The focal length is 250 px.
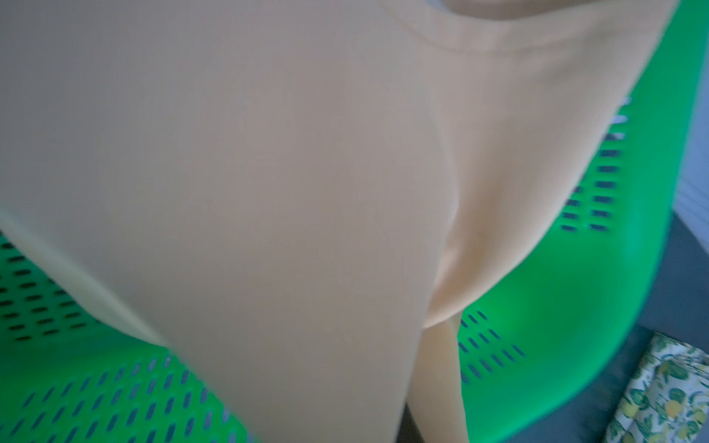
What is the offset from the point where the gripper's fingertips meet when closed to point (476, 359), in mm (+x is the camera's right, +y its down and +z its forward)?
(65, 17, 31)

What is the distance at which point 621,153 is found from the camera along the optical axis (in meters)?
0.10

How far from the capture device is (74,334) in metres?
0.13

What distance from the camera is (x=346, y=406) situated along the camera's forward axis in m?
0.06

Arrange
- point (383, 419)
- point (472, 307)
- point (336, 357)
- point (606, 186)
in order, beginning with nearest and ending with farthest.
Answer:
point (383, 419), point (336, 357), point (606, 186), point (472, 307)

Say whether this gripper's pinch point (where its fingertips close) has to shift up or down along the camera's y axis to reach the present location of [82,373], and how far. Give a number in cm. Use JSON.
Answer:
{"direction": "down", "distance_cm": 2.0}

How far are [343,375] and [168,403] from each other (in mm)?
94

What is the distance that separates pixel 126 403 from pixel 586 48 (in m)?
0.23

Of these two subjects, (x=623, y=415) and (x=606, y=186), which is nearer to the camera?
(x=606, y=186)

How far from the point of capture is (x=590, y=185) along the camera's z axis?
115 millimetres

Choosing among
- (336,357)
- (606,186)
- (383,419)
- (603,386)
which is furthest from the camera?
(603,386)

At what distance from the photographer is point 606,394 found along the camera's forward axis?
0.33 m

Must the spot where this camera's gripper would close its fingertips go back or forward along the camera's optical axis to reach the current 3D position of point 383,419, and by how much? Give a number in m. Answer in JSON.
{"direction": "back", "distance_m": 0.033}

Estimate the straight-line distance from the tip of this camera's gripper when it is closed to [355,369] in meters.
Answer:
0.01

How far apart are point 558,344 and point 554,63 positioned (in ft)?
0.39

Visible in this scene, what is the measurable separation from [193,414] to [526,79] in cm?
18.7

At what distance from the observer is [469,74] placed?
0.308 ft

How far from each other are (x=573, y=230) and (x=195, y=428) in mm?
198

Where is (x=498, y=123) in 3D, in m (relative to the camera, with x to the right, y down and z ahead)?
(0.058, -0.033, 0.097)

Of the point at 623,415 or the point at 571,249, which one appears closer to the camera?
the point at 571,249

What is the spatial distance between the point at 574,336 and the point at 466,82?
0.12 m

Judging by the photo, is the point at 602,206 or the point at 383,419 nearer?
the point at 383,419

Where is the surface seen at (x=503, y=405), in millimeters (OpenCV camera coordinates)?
(67, 78, 108)

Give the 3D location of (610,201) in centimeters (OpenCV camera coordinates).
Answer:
(12.0, -0.6, 11.4)

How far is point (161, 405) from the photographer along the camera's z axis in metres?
0.11

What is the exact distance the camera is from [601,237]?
0.393 ft

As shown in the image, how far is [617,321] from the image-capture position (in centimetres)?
11.6
